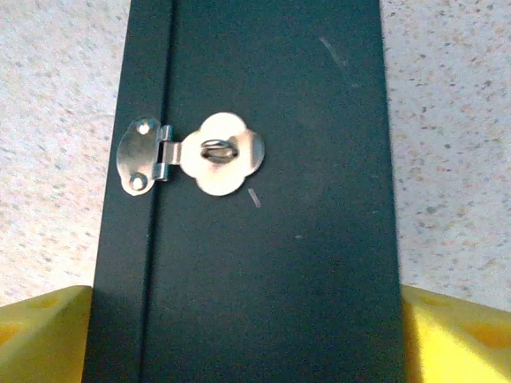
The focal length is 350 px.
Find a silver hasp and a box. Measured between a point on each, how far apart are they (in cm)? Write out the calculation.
Silver hasp: at (213, 154), depth ≈ 8.9 cm
Box: at (256, 251), depth ≈ 8.5 cm
Difference in the image plane ≈ 2.6 cm
Depth difference = 8.9 - 8.5 = 0.4 cm
Straight-line distance = sqrt(difference in the image plane^2 + depth difference^2) = sqrt(2.6^2 + 0.4^2) = 2.6 cm
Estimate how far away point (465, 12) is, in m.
0.214
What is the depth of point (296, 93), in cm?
9.1
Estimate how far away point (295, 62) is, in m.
0.093
